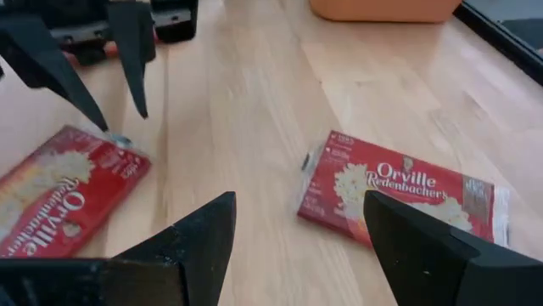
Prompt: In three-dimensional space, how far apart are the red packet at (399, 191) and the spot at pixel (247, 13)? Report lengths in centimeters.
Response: 36.5 cm.

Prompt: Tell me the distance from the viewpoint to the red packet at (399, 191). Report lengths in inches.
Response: 9.3 in.

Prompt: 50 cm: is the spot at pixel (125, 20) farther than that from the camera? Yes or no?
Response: No.

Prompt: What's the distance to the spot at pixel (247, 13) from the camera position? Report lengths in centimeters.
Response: 44.2 cm.

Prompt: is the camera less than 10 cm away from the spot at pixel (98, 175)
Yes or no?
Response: No.

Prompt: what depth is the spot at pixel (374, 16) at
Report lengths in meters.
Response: 0.427 m.

